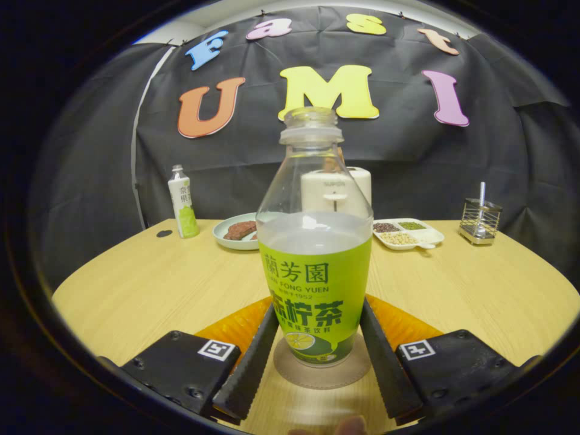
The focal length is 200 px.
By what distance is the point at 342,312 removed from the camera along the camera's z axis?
93mm

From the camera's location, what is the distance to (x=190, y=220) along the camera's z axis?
1.562 feet

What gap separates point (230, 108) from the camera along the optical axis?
1.918ft

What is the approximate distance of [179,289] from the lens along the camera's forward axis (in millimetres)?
269

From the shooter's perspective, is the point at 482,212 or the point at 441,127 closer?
the point at 482,212

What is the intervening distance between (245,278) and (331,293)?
0.813ft

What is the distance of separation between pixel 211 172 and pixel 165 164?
10.05 inches

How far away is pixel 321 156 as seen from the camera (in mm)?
91

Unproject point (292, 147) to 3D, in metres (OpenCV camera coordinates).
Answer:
(0.000, -0.041, 0.094)

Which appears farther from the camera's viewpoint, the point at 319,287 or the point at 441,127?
the point at 441,127

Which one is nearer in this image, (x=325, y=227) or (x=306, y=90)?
(x=325, y=227)

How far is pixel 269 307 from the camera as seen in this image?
125 millimetres

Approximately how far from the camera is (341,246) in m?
0.082

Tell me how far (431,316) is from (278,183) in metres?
0.244

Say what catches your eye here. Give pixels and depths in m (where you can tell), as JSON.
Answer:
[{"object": "round coaster", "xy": [322, 371]}, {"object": "cup", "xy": [335, 190], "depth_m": 0.087}]

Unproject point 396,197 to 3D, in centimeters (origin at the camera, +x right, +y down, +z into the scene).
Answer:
(33.8, -7.7, 55.5)

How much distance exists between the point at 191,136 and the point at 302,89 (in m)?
0.458

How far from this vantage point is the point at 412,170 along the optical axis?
0.516m
